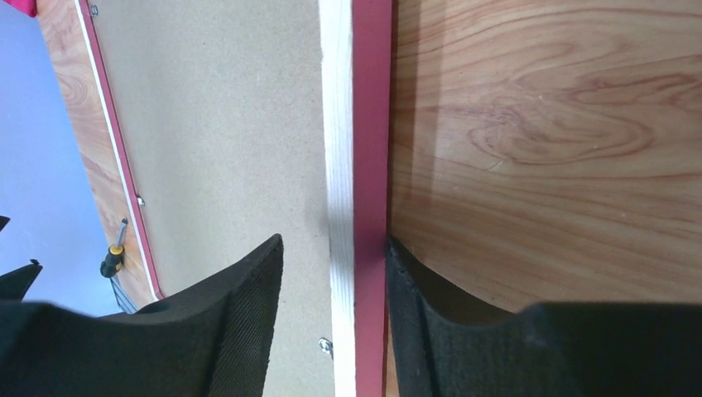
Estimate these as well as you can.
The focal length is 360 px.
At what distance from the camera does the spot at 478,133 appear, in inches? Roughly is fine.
4 inches.
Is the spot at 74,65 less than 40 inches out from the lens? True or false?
True.
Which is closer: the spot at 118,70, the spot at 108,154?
The spot at 118,70.
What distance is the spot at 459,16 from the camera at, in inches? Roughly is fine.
4 inches.
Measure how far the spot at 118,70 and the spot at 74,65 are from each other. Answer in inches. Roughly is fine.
8 inches.
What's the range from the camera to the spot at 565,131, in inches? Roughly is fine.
4 inches.
